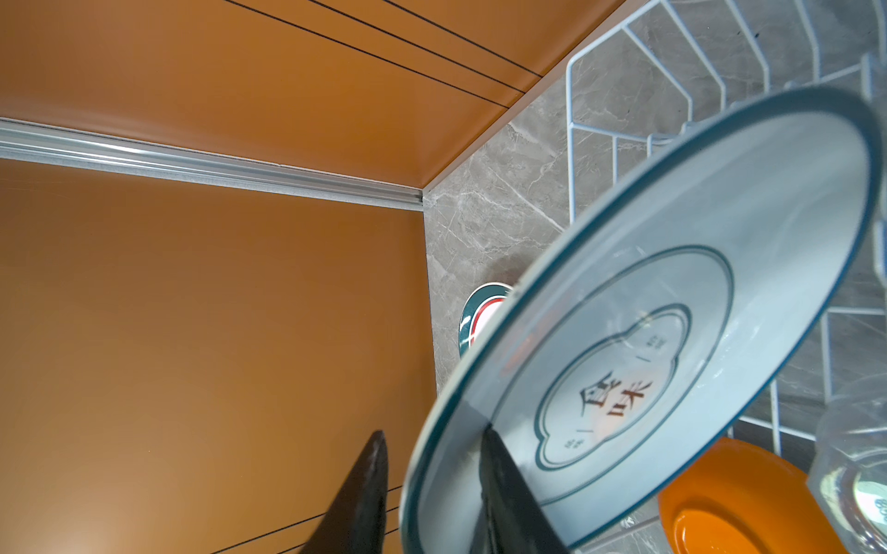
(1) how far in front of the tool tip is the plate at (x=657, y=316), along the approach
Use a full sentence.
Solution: The forward offset of the plate at (x=657, y=316) from the gripper's fingertips along the gripper's pointing direction is 23 millimetres.
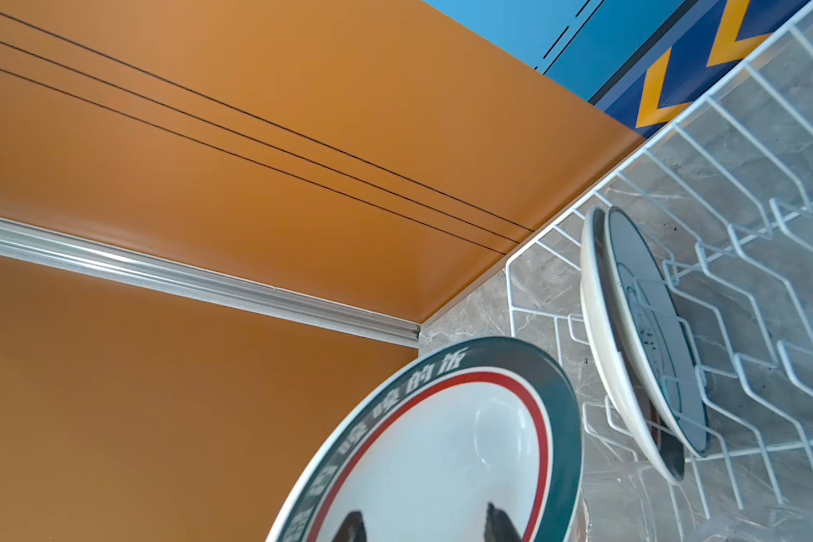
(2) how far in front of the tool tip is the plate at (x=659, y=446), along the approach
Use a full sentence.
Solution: The forward offset of the plate at (x=659, y=446) from the gripper's fingertips along the gripper's pointing direction is 120 millimetres.
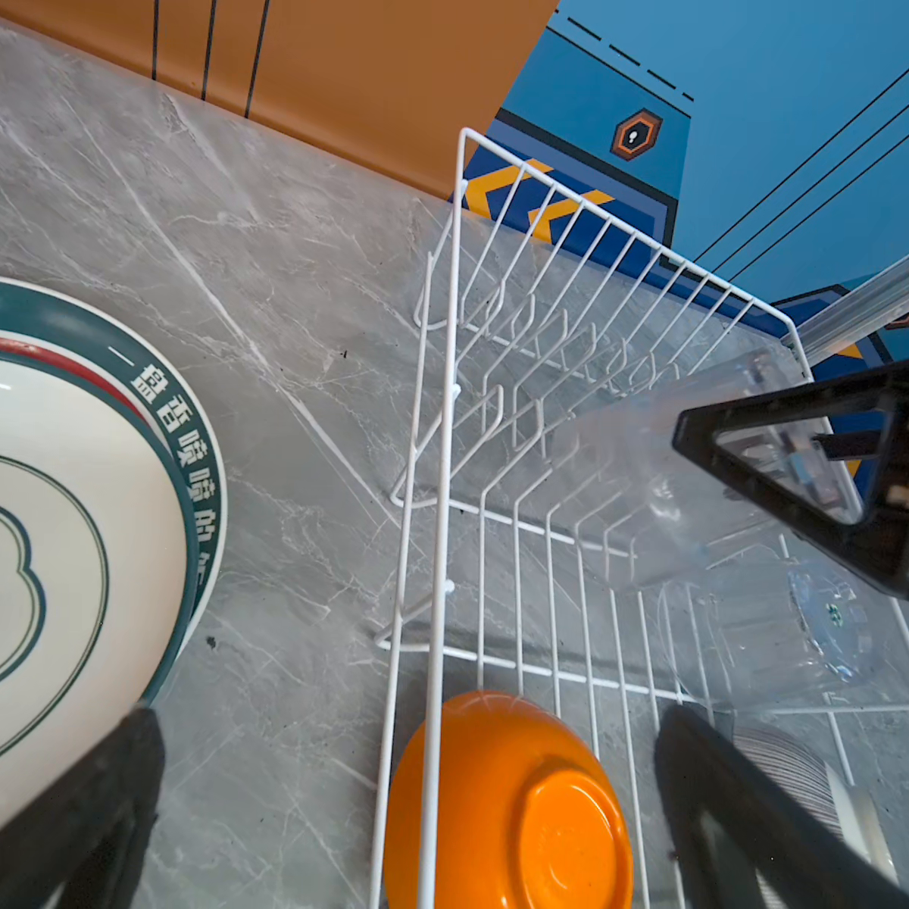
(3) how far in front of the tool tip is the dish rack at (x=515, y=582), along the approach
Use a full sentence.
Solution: The forward offset of the dish rack at (x=515, y=582) from the gripper's fingertips along the gripper's pointing direction is 202 millimetres.
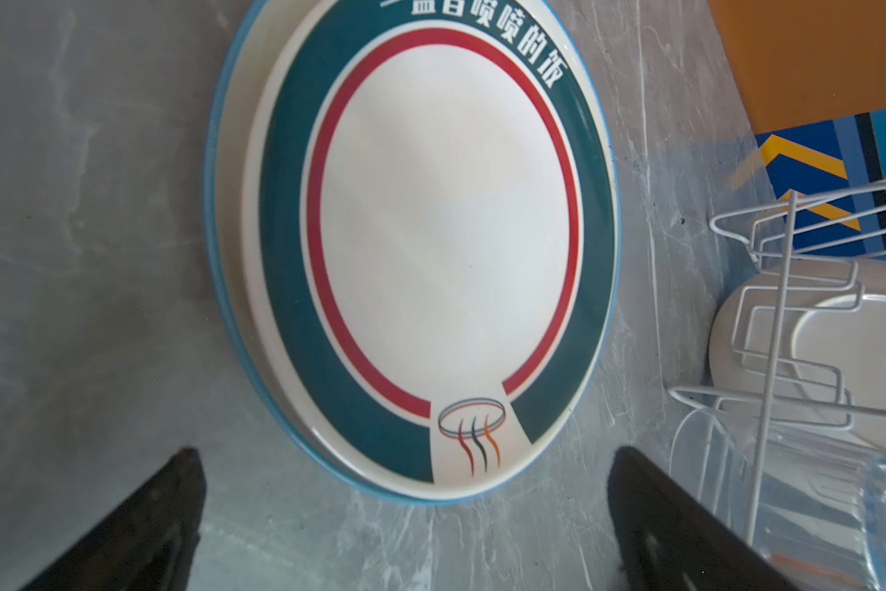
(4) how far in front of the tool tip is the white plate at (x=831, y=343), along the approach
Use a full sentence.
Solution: The forward offset of the white plate at (x=831, y=343) from the gripper's fingertips along the gripper's pointing direction is 160 millimetres.
